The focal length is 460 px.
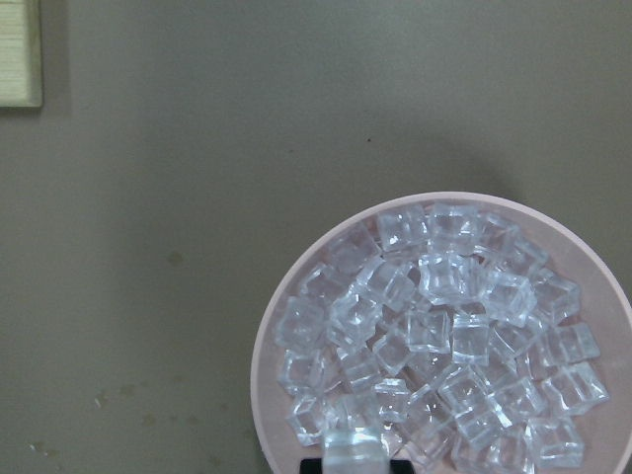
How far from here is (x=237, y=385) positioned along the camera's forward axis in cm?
33.6

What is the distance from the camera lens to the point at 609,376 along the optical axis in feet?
0.795

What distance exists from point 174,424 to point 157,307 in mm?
89

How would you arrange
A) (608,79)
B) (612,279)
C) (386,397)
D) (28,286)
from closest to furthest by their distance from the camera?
(612,279), (386,397), (608,79), (28,286)

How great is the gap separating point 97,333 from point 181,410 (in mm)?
84

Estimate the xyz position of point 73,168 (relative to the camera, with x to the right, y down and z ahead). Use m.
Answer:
(-0.174, -0.048, 0.325)

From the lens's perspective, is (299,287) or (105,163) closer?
(299,287)

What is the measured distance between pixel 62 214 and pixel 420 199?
25.6 cm

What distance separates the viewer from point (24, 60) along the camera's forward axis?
0.305 metres

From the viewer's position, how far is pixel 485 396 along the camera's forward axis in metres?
0.272

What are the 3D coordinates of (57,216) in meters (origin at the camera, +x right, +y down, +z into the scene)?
(-0.187, -0.014, 0.329)

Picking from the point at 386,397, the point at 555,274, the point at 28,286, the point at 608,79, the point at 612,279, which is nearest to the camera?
the point at 612,279

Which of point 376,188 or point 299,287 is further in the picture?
point 376,188

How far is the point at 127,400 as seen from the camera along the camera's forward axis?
34.0 centimetres

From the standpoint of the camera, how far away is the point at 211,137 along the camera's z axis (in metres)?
0.320

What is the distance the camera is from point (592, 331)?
0.246m

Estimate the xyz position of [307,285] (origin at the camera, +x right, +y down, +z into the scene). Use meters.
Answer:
(-0.005, 0.027, 0.248)

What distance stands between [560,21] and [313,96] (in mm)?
172

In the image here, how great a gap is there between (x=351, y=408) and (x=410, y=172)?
16.0 cm

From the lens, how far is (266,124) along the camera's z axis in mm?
318

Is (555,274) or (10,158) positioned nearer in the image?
(555,274)

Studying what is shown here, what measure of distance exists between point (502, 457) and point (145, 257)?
0.268m

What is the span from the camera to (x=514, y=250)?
0.247 meters
